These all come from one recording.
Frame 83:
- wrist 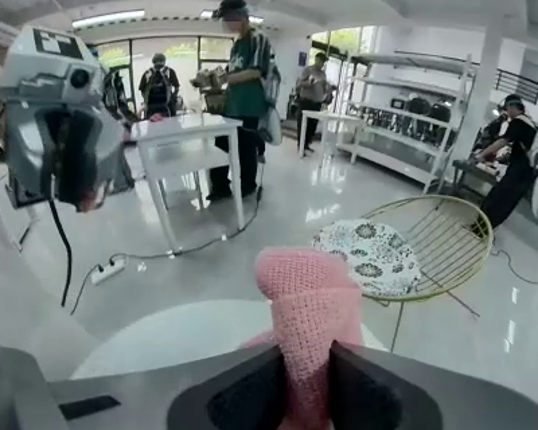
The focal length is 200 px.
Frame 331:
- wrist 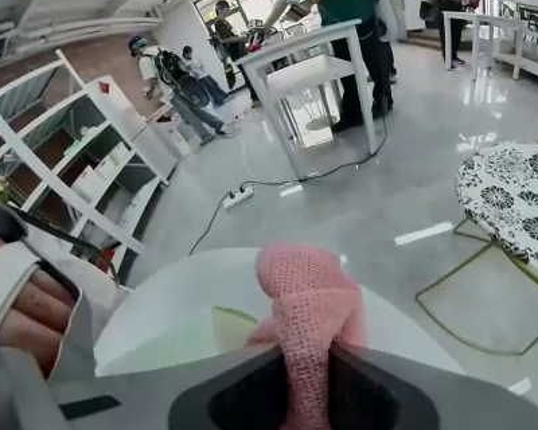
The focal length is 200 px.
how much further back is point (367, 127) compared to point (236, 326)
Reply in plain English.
0.93 metres.
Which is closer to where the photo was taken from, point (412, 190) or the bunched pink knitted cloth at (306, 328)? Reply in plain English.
The bunched pink knitted cloth at (306, 328), by the look of it.
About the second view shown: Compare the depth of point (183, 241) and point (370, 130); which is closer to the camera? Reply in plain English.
Point (370, 130) sits closer.
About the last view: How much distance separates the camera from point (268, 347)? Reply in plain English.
The depth is 0.09 metres.
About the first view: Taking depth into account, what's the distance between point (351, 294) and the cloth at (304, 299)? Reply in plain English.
About 0.03 metres apart.
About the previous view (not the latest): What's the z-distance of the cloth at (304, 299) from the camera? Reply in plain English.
It's about 0.09 metres away.
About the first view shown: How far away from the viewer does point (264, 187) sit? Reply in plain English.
Somewhere near 2.25 metres.
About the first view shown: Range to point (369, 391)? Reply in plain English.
Approximately 0.05 metres.
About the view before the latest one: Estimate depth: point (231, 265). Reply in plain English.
Estimated at 1.29 metres.
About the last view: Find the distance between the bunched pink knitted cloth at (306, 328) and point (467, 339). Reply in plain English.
It comes to 0.82 metres.
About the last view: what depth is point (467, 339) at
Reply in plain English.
0.41 metres from the camera.
